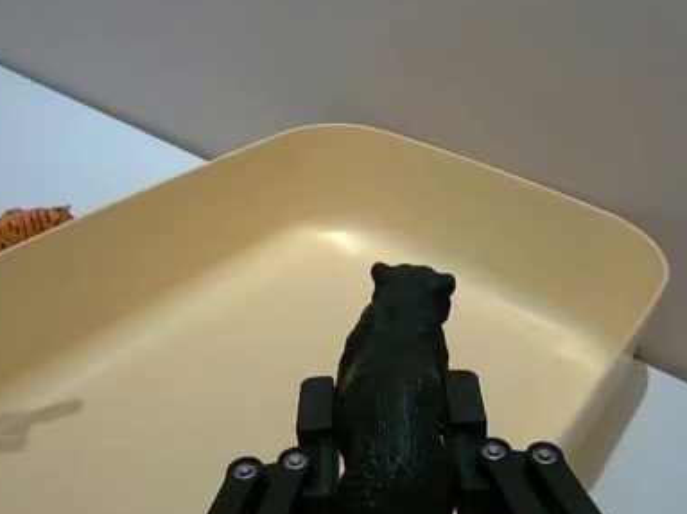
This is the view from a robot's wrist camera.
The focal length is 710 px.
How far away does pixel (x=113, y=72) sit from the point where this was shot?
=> I'd estimate 61.3 cm.
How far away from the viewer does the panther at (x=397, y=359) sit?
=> It's roughly 16.2 cm from the lens.
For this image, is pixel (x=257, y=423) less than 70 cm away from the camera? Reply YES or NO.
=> YES.
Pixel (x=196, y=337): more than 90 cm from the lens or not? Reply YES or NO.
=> NO.
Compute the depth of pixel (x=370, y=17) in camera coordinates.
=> Maybe 42.9 cm.
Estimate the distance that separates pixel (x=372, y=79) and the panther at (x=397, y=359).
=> Just about 31.8 cm.
